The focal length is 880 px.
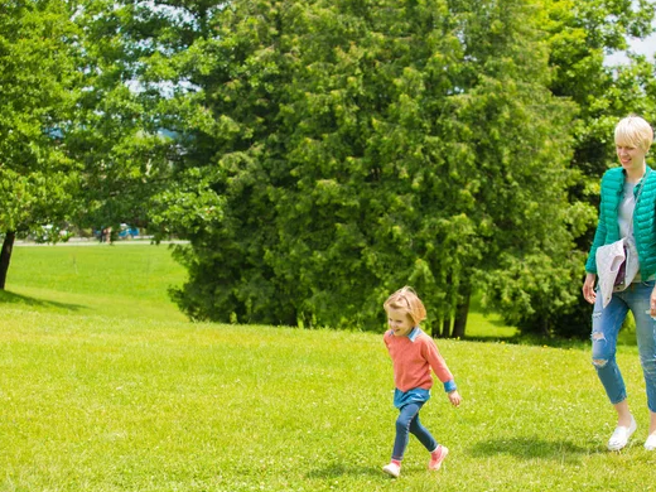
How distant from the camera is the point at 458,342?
55.5 feet

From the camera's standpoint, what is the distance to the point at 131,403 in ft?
33.4

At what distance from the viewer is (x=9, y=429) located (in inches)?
350

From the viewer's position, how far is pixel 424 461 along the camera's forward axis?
25.1 ft

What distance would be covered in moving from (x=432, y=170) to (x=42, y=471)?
61.8 ft

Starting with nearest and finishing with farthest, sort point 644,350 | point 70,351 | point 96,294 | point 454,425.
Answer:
1. point 644,350
2. point 454,425
3. point 70,351
4. point 96,294

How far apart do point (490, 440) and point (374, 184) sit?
18.5 metres

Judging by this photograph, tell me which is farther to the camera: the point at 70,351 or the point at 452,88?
the point at 452,88

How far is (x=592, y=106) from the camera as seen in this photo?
30.8 metres

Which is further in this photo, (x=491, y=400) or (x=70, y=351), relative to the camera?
(x=70, y=351)

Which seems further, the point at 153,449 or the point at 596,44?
the point at 596,44

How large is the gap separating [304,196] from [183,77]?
630 centimetres

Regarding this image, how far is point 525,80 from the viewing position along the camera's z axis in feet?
89.2

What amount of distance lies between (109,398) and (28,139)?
19174mm

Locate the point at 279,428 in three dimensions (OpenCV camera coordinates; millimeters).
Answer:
(-497, 1865, 9041)

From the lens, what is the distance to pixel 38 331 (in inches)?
644

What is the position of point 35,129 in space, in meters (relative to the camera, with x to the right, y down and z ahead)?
(-8.84, -3.53, 26.80)

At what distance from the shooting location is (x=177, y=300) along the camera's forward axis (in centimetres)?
3177

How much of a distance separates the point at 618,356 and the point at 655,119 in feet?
56.1

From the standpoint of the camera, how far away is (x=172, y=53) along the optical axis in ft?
96.1

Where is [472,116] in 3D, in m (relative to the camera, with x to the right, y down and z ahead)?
(4.19, -3.75, 25.56)

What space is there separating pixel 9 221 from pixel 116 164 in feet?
12.4

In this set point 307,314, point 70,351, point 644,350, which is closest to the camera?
point 644,350
